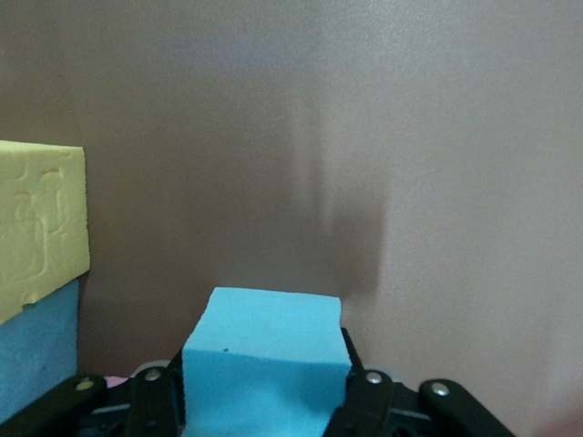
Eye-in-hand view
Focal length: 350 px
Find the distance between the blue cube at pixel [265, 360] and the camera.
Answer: ~11.7 cm
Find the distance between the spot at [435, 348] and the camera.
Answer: ~17.4 cm
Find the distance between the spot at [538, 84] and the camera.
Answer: ~14.7 cm
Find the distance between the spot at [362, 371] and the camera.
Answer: ~11.9 cm
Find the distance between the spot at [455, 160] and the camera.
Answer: ~15.4 cm
